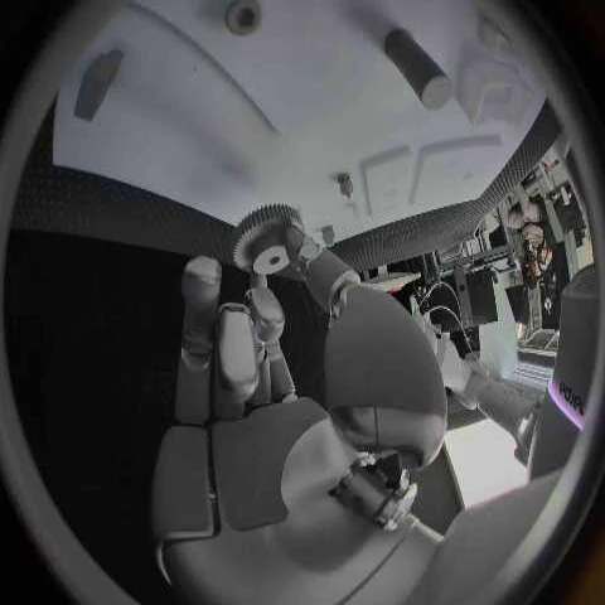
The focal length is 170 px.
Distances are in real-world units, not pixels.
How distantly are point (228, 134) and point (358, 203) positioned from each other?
0.581 feet

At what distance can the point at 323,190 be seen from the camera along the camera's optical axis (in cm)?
17.6

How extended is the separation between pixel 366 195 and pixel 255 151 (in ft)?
0.476

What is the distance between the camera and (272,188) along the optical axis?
0.159 m

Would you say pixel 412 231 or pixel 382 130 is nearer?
pixel 382 130

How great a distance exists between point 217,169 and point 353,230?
24.3 centimetres

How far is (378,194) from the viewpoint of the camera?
182mm

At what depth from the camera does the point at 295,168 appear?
5.44 inches

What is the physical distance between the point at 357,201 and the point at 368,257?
13.40 inches

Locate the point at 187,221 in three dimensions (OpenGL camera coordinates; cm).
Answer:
(-13.3, 7.8, -17.0)

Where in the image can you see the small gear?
[269,246]

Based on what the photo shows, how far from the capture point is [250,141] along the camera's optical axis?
10.3cm

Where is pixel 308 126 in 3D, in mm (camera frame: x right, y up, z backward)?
(8, 102, -98)

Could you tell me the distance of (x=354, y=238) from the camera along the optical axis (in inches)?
13.50

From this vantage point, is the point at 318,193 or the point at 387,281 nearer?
the point at 318,193

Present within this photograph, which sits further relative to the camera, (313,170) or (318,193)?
(318,193)

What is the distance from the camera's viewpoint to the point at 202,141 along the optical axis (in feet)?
0.293

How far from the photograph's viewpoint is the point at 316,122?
0.095 meters
